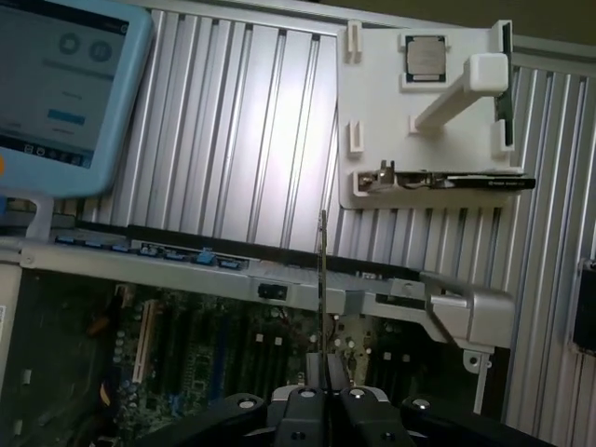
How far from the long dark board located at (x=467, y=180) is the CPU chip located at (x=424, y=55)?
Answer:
approx. 162mm
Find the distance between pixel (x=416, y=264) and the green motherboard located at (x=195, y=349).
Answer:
approx. 266mm
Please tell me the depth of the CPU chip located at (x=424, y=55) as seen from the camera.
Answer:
approx. 407mm
